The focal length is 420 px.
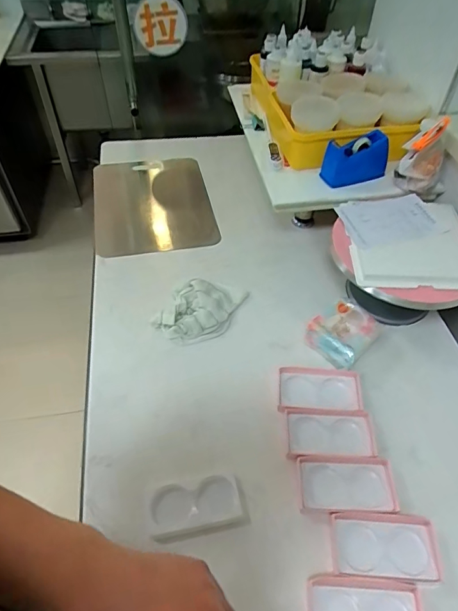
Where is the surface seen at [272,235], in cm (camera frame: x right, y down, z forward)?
(10.8, -17.3, 104.2)

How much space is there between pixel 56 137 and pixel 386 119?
2150mm

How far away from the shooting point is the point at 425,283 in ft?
2.448

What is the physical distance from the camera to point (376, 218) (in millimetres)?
835

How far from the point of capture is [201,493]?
0.619 metres

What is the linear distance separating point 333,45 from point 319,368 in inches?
33.32

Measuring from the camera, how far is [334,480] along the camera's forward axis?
65.0 cm

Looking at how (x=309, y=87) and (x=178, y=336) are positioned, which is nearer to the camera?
(x=178, y=336)

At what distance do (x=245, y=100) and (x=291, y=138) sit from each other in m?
0.372

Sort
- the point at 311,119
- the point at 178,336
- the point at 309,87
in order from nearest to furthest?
the point at 178,336 < the point at 311,119 < the point at 309,87

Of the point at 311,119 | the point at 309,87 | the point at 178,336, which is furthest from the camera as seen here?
the point at 309,87

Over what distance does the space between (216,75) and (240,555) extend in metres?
2.230

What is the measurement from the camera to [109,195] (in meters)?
1.295

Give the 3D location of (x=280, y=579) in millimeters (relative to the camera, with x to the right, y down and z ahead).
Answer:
(72, 381, 586)

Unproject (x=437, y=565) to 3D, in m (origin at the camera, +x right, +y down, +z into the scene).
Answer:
(0.286, 0.356, 0.573)

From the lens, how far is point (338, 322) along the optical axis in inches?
31.67

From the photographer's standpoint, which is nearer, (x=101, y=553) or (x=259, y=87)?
(x=101, y=553)

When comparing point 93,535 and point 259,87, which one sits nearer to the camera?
point 93,535

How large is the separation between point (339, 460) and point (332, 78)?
911 mm

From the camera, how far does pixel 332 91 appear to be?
39.46 inches

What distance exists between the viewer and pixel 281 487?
64.0 cm

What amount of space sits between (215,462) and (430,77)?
1.163 metres

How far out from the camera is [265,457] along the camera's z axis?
667mm
